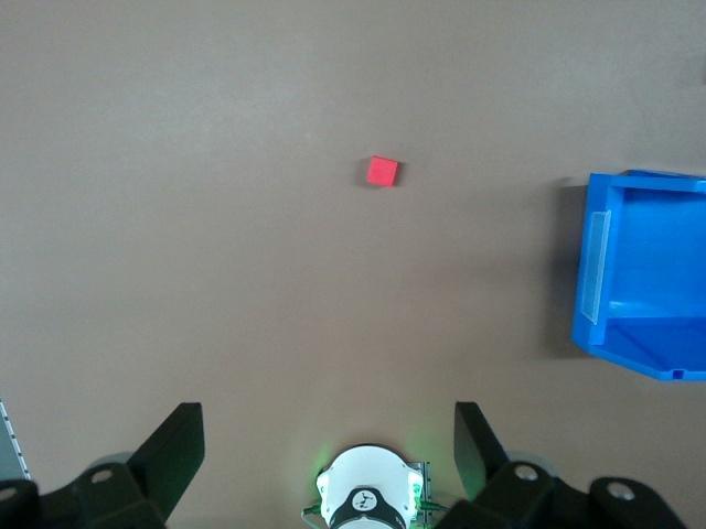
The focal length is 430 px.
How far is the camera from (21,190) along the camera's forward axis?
0.65m

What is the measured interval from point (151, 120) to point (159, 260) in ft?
0.69

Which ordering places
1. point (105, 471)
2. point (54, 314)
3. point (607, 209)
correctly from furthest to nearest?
1. point (54, 314)
2. point (607, 209)
3. point (105, 471)

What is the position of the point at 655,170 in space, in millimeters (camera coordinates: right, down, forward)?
(411, -136, 582)

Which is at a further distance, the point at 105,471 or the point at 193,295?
the point at 193,295

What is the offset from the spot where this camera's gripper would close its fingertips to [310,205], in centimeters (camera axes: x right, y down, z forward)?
(-5.7, -15.6, 46.4)

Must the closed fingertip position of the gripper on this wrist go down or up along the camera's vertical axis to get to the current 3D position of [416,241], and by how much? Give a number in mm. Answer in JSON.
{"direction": "up", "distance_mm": 103}

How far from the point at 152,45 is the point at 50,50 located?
0.15 metres

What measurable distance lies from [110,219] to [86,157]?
97mm

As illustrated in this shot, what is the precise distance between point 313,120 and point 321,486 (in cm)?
60.5

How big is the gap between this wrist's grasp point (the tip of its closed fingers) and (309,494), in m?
0.70

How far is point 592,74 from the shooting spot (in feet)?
1.83

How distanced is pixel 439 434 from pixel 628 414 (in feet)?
1.00

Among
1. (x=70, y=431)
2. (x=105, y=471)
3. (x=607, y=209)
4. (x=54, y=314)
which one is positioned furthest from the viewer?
(x=70, y=431)

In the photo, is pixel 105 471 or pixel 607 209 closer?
pixel 105 471

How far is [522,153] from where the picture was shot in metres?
0.59

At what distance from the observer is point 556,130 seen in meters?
0.58

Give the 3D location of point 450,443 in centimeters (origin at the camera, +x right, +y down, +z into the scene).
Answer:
(16.0, 29.6, 72.3)

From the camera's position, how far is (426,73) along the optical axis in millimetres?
570

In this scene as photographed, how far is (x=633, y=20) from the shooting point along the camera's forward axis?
0.54 m

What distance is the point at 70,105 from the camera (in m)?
0.61

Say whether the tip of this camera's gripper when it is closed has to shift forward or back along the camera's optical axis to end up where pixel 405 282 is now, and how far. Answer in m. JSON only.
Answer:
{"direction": "forward", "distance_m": 0.486}

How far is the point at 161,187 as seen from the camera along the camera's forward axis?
0.64 meters

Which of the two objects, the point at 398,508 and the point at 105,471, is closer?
the point at 105,471

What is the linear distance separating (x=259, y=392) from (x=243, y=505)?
0.24 metres

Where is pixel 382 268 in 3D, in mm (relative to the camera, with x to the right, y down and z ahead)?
(39, -1, 647)

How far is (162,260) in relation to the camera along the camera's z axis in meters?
0.67
